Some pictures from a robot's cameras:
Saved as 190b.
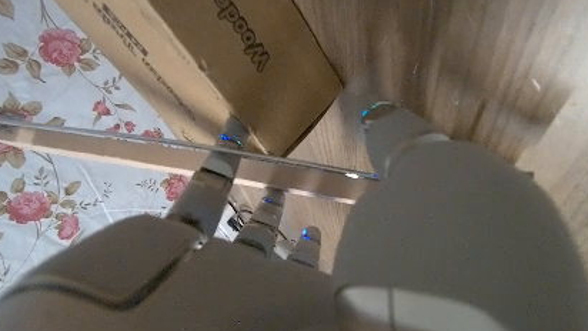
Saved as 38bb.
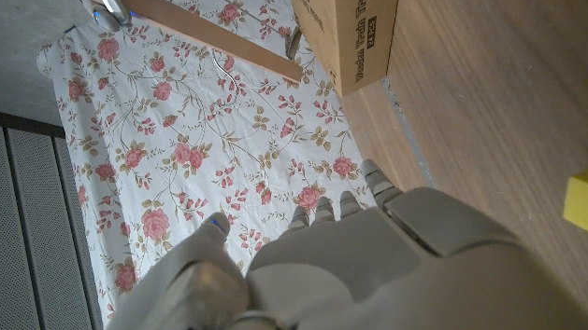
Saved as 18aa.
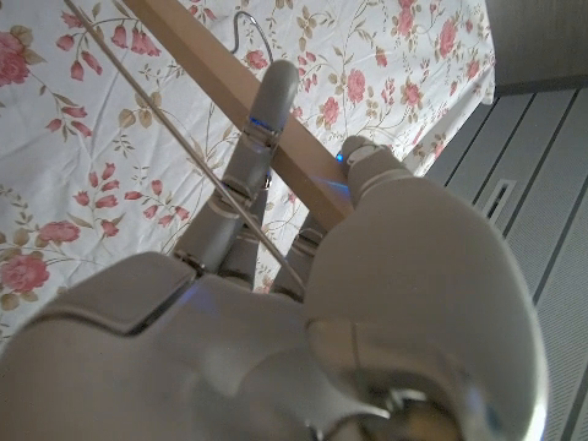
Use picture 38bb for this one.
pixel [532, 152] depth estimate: 0.144 metres
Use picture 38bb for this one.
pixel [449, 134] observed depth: 0.213 metres
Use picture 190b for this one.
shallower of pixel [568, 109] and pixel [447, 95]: pixel [568, 109]
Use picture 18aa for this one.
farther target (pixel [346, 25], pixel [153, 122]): pixel [346, 25]
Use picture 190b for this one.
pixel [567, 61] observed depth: 0.089 metres
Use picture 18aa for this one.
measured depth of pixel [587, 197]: 1.277 metres
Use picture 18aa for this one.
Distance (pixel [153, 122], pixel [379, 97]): 0.520 metres
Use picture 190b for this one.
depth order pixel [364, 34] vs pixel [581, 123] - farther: pixel [364, 34]
